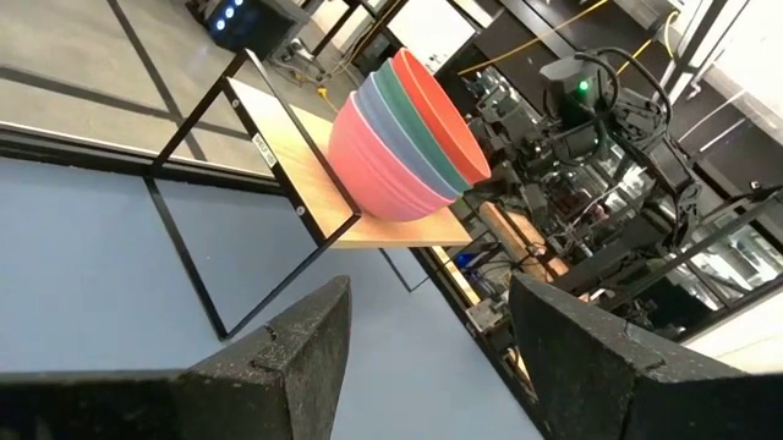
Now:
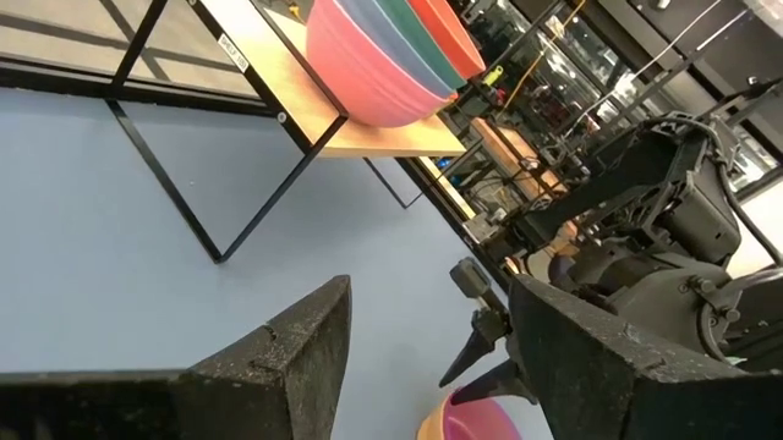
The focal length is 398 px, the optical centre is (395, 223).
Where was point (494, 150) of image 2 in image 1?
[502, 235]
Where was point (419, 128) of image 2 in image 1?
[428, 221]
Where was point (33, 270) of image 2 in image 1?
[51, 340]
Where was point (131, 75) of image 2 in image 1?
[171, 157]
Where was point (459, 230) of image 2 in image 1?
[462, 316]
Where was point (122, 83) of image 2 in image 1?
[162, 164]
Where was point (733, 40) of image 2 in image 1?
[734, 145]
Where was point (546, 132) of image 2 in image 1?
[555, 218]
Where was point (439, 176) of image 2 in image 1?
[447, 261]
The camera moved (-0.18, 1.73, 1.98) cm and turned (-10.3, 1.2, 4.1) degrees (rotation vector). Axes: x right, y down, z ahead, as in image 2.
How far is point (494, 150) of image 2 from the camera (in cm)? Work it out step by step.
Same point in image 1: (502, 235)
Lens distortion: small
Without the rotation = (502, 235) rotated by (10.3, -1.2, -4.1) degrees = (492, 156)
Parallax in y = 156 - 150 = 6 px, too small to triangulate
Estimated depth ≈ 177.5 cm
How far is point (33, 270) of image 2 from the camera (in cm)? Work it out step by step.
Same point in image 1: (51, 340)
Lens distortion: small
Without the rotation = (51, 340) rotated by (10.3, -1.2, -4.1) degrees = (57, 291)
Parallax in x = 57 - 33 = 24 px
Pixels from centre = 57 - 395 = -338 px
Depth = (focal length · move right - pixels from centre · move ahead) / parallax = (398 · (-0.18) - (-338) · 1.98) / 24 = (-71.64 - (-669.24)) / 24 = 597.6 / 24 = 24.9 cm
